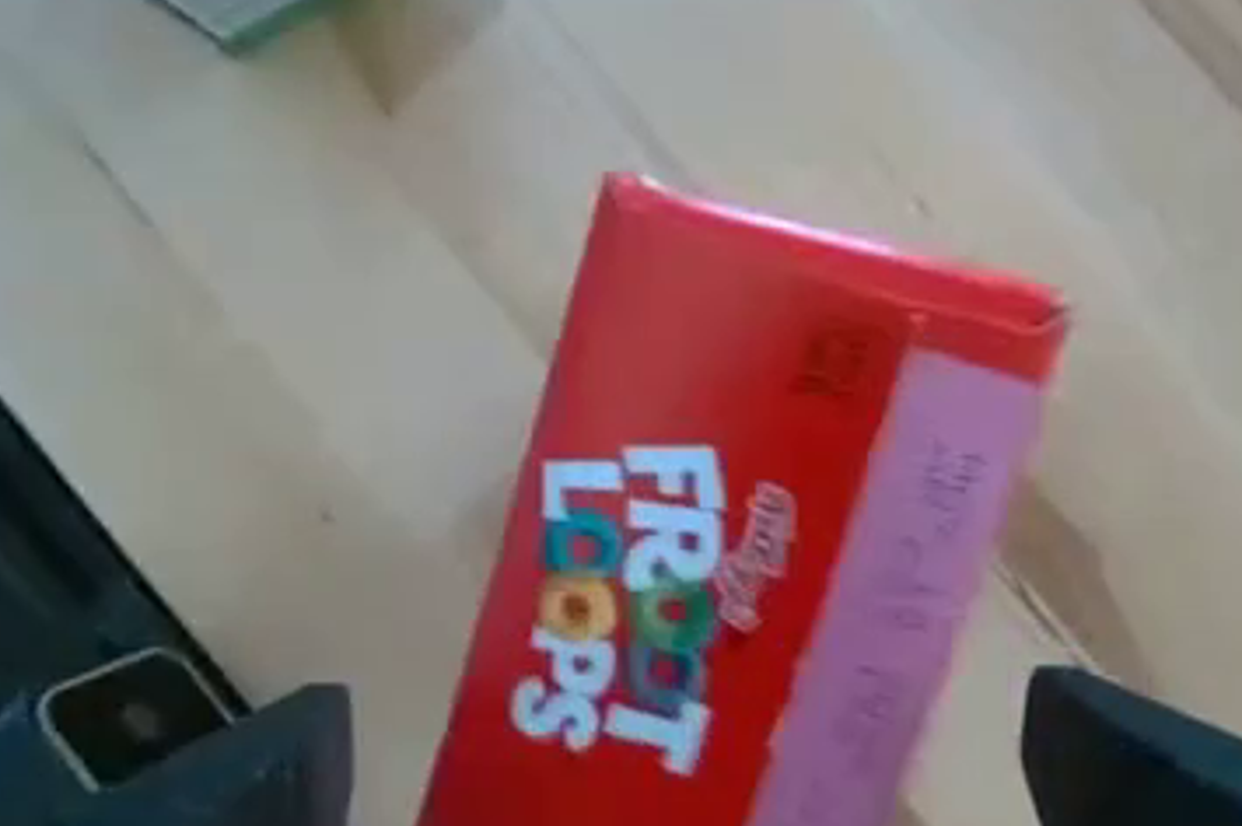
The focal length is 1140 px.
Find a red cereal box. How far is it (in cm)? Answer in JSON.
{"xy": [788, 414], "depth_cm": 10.0}
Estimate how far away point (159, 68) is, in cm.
23.3
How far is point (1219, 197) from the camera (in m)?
0.203
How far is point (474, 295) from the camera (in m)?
0.226
